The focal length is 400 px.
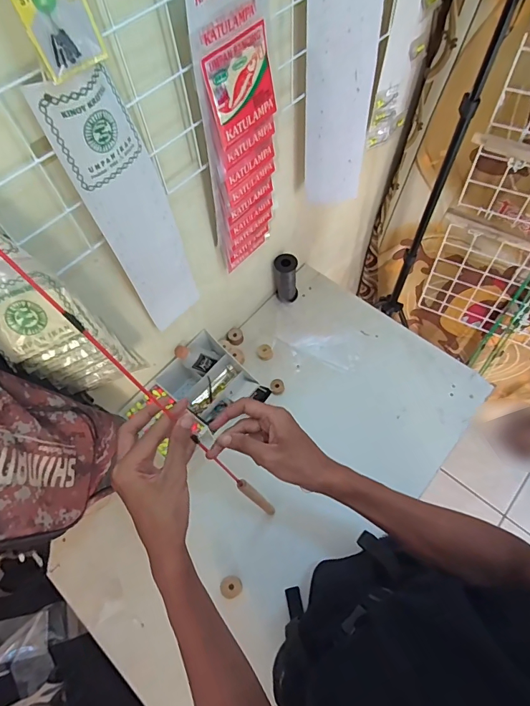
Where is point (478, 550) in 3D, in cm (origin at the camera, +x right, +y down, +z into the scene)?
(21.3, 19.8, 40.3)

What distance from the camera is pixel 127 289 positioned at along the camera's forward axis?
0.56 m

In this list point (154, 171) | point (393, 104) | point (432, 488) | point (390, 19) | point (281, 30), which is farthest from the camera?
point (432, 488)

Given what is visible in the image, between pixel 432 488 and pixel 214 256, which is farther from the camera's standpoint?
pixel 432 488

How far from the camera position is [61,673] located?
0.63 m

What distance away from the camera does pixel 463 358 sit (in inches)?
51.01

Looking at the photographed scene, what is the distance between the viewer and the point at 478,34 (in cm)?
72.2

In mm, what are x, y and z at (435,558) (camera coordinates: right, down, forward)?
(175, 210, 412)

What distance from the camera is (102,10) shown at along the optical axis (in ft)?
1.13

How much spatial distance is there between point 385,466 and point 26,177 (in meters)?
0.73

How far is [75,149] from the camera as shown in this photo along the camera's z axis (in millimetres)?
372

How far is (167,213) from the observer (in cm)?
51.0

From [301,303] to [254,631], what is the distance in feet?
2.07

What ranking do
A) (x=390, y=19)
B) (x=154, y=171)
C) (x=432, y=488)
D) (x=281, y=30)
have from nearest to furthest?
(x=154, y=171)
(x=281, y=30)
(x=390, y=19)
(x=432, y=488)

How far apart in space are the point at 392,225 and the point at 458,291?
0.25 metres

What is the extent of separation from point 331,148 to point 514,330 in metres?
0.73

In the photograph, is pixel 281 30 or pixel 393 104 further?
pixel 393 104

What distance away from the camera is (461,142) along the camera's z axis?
74.6cm

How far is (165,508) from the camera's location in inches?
14.41

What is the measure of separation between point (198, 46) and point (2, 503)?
0.48 metres

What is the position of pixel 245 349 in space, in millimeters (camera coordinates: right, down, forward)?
(-43, -9, 879)

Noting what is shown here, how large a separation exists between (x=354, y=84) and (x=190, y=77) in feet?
0.87

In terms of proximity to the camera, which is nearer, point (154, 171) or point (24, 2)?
point (24, 2)
